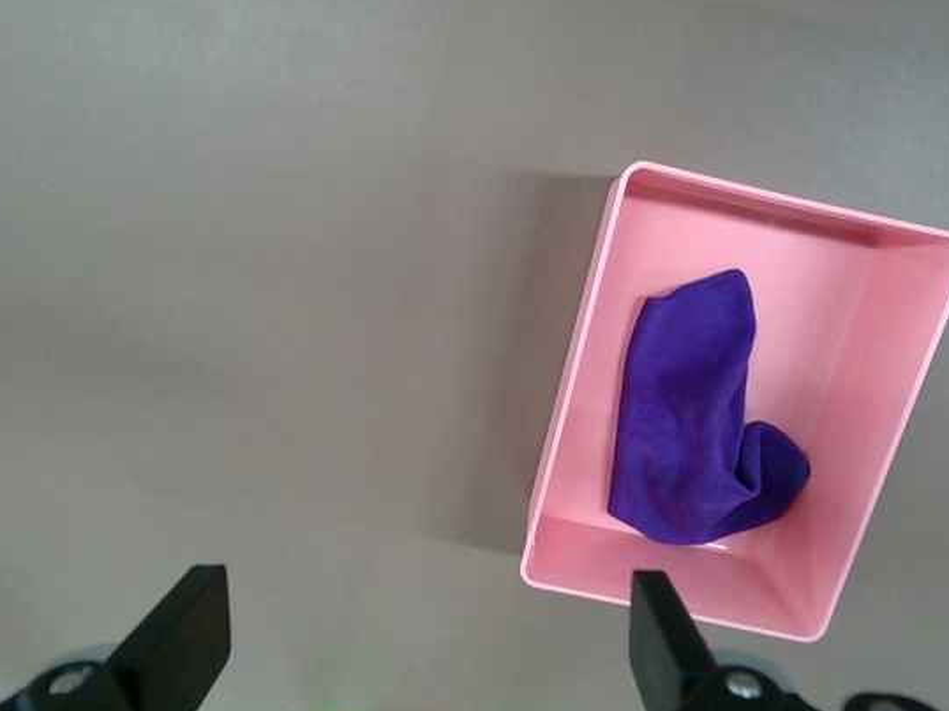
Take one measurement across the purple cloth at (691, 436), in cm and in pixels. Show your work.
Actual span ≈ 21.8 cm
Opposite edges: (646, 301), (724, 535)
Span in the image = √((724 − 646)² + (535 − 301)²) = 247 px
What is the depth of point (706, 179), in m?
0.449
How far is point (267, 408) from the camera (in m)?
0.596
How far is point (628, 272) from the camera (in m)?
0.559
